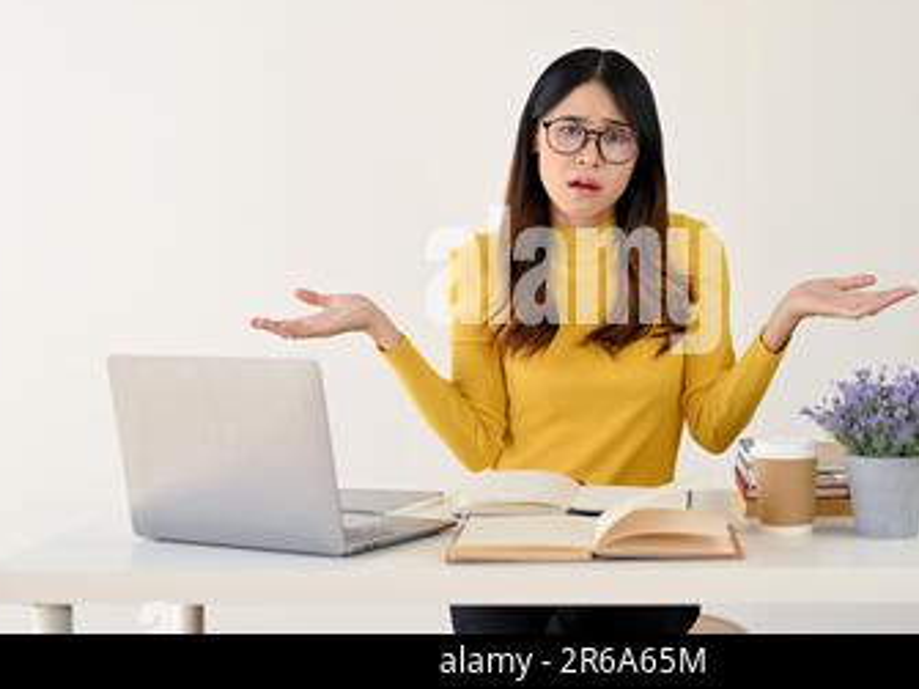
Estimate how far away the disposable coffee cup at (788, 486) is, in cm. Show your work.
Endpoints: (784, 440), (784, 532)
True size ≈ 10.4 cm
Apparent size = 532 − 440 = 92 px
Focal length ≈ 1720 px
Depth = focal length × true size ÷ apparent size = 1720 × 10.4 ÷ 92 = 194.4 cm
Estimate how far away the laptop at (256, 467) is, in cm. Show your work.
Endpoints: (125, 484), (437, 493)
True size ≈ 33.6 cm
Apparent size = √((437 − 125)² + (493 − 484)²) = 312 px
Depth = focal length × true size ÷ apparent size = 1720 × 33.6 ÷ 312 = 185.2 cm
